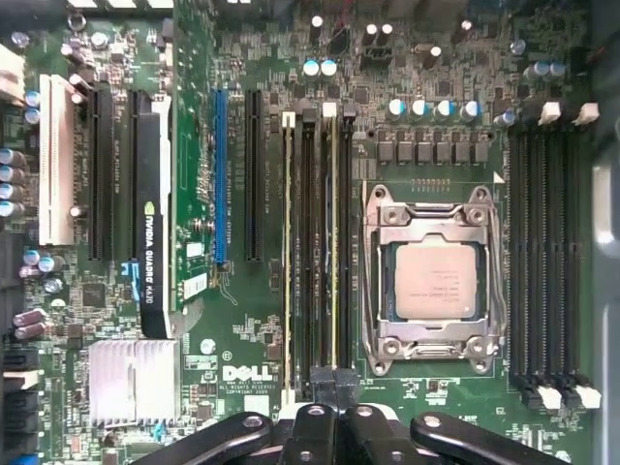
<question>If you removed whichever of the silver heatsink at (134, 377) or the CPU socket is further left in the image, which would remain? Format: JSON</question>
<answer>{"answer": "the CPU socket"}</answer>
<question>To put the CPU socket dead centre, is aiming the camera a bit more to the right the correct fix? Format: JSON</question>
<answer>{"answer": "yes"}</answer>
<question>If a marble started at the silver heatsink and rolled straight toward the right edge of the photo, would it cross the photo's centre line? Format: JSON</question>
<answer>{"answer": "yes"}</answer>
